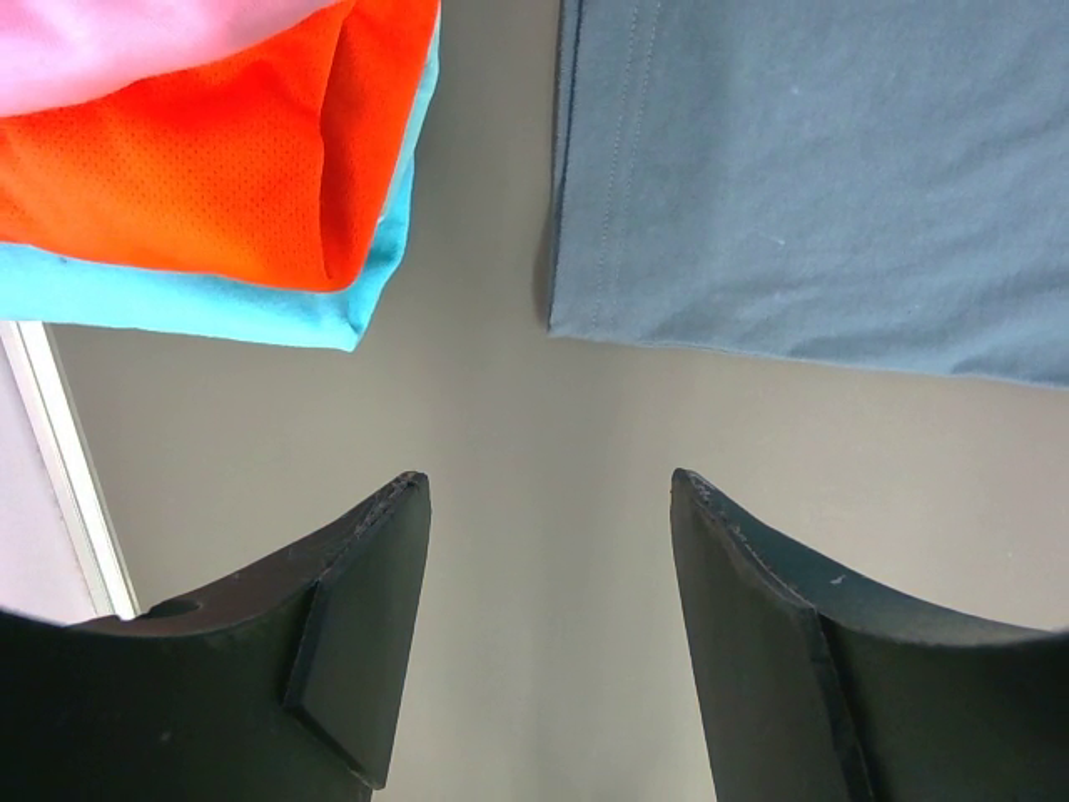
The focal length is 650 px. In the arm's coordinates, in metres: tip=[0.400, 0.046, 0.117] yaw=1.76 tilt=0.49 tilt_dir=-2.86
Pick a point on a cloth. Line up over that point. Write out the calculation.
Cloth: pixel (825, 182)
Going straight down, the gripper lands at: (563, 354)
Offset right in the image ~ 0.085 m
Offset up in the image ~ 0.060 m
Image right, in the arm's axes = (cos(yaw), sin(yaw)) = (cos(1.76), sin(1.76)) = (-0.188, 0.982)
Image up, in the arm's axes = (-sin(yaw), cos(yaw)) = (-0.982, -0.188)
Move = offset right * image right + offset up * image up = 0.085 * (-0.188, 0.982) + 0.060 * (-0.982, -0.188) = (-0.075, 0.072) m
Goal = tip + move = (0.400, 0.046) + (-0.075, 0.072) = (0.325, 0.118) m
Length of the move = sqrt((-0.075)**2 + 0.072**2) = 0.104 m
Already lined up (within 0.02 m)? 0.104 >= 0.02, so no
